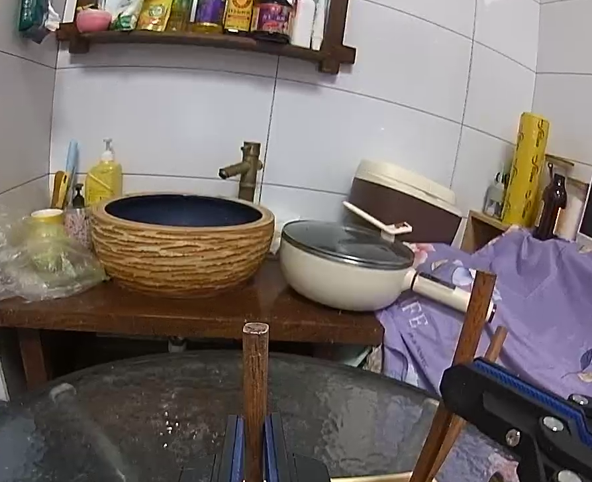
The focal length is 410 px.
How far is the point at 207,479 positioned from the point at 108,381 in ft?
1.52

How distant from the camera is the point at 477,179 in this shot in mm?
1264

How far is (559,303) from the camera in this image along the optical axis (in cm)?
82.3

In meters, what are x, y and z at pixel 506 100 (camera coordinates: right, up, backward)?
(0.720, 0.510, -1.206)

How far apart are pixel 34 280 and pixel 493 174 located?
1.35m

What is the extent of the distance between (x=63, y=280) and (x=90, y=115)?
0.52 metres

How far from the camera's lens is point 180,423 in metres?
0.42

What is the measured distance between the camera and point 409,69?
1.12 m

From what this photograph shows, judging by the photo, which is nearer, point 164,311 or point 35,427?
point 35,427

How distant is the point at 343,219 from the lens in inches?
47.09

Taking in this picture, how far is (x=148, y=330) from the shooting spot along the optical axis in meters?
0.66

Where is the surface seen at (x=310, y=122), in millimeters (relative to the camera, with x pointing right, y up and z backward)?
(45, 330, -1103)

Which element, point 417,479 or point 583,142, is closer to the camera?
point 417,479

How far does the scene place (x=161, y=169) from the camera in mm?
1044

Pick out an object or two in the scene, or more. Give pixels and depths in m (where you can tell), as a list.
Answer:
- brown wooden chopstick (255, 379): 0.103 m
- lidded pan (347, 266): 0.737 m
- round glass table (12, 472)
- purple flowered cloth (589, 326): 0.736 m
- basin (183, 246): 0.674 m

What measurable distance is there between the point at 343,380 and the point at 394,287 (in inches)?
10.49

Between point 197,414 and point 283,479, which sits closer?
point 283,479

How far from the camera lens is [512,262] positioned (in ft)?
3.29
